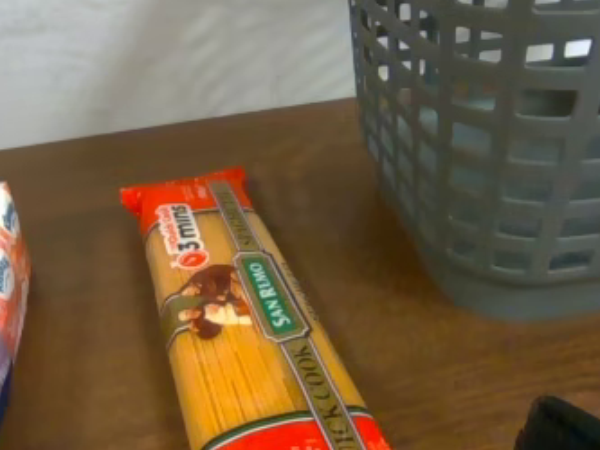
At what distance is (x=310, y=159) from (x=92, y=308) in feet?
0.810

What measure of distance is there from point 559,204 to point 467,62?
0.085 metres

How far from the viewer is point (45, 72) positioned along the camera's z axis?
55.2cm

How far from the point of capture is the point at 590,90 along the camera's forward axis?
10.01 inches

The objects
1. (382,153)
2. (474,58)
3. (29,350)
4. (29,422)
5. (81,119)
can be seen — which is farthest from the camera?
(81,119)

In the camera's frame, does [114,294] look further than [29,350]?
Yes

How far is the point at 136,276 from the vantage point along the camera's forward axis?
39.8 centimetres

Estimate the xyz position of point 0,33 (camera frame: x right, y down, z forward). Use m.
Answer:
(-0.283, -0.182, 0.522)

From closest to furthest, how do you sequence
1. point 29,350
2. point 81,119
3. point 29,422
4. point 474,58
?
point 474,58, point 29,422, point 29,350, point 81,119

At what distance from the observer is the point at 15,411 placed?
301 millimetres

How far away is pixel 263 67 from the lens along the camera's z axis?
2.001ft

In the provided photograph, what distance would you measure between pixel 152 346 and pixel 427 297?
0.172 metres

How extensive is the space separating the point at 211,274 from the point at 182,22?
322 millimetres

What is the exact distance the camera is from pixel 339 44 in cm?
61.9

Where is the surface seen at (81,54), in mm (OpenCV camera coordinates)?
(-214, -167, 553)

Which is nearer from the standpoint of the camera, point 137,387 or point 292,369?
point 292,369

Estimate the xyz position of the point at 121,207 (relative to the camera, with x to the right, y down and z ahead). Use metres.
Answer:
(-0.149, -0.014, 0.472)

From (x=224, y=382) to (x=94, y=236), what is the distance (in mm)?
213

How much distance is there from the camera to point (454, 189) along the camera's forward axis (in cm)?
31.7

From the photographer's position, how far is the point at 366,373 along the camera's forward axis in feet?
1.067

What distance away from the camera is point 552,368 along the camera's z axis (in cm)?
32.8

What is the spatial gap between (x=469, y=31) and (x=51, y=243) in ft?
1.077

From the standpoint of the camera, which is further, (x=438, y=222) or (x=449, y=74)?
(x=438, y=222)
